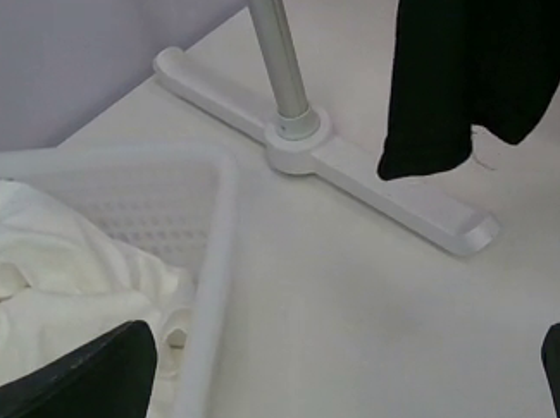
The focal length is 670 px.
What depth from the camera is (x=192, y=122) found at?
0.627 meters

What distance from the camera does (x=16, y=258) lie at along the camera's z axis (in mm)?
428

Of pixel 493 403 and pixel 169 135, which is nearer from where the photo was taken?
pixel 493 403

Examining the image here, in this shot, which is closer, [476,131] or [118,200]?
[118,200]

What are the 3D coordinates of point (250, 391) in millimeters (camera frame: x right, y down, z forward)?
(-19, 122, 445)

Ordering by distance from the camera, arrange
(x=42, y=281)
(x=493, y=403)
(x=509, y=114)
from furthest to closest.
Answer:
(x=42, y=281), (x=493, y=403), (x=509, y=114)

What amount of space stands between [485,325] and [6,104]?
1.462 feet

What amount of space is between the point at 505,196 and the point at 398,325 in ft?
0.422

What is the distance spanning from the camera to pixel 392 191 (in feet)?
1.602

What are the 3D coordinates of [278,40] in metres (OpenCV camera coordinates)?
(0.000, -0.117, 0.480)

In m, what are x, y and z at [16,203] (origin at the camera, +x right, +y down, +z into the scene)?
(-0.176, -0.002, 0.477)

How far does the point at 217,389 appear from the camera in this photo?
0.453 m

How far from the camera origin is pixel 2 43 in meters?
0.588

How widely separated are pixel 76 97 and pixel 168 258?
223 millimetres

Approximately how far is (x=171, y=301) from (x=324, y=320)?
10.5 cm

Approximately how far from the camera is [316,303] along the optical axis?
0.472 meters

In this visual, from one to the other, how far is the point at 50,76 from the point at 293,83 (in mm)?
243

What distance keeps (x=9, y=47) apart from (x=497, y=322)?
1.476ft

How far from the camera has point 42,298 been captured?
1.361 feet

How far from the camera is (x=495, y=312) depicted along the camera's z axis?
0.427 m

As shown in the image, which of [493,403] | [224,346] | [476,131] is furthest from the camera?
[476,131]

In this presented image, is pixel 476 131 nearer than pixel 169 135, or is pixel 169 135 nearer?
pixel 476 131

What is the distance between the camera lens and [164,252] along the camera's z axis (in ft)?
1.677
